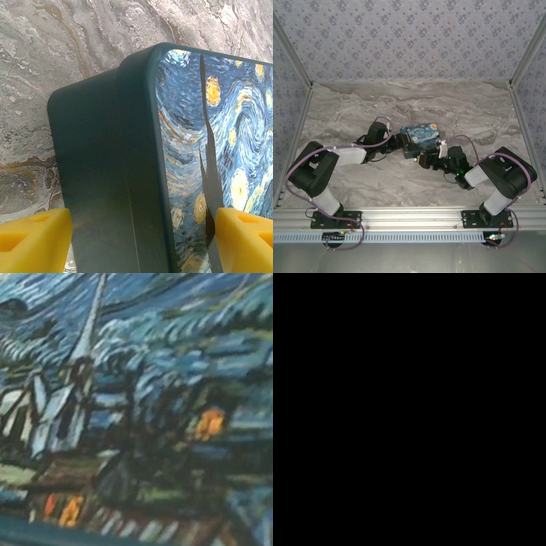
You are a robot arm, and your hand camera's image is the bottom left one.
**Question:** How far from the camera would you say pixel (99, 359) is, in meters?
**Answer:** The depth is 0.065 m.

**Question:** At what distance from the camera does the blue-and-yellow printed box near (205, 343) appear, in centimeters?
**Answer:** The camera is 5.6 cm from the blue-and-yellow printed box near (205, 343).

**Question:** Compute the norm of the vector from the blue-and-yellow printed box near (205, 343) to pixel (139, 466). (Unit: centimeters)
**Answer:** They're about 1.4 cm apart.

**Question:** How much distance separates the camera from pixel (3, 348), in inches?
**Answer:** About 3.1 in.

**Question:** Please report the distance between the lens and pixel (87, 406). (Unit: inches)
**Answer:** Looks like 2.4 in.

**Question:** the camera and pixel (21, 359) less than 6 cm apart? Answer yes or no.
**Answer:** no

